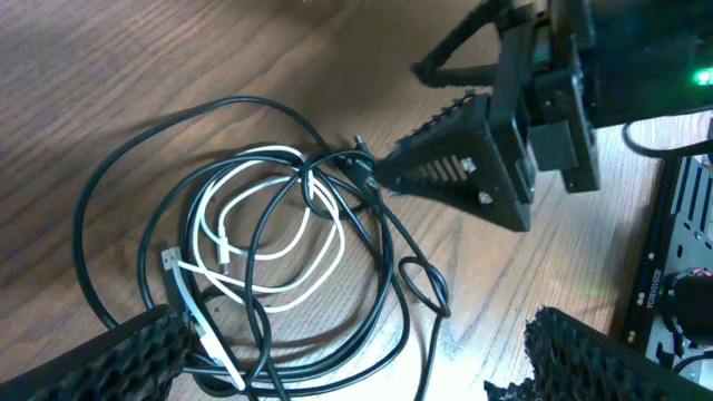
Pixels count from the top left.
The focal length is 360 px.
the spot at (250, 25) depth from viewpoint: 29 cm
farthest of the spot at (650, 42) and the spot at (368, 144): the spot at (368, 144)
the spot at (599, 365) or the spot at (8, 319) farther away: the spot at (8, 319)
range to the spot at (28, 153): 22 cm
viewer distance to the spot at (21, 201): 21 cm
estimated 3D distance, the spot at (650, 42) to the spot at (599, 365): 13 cm
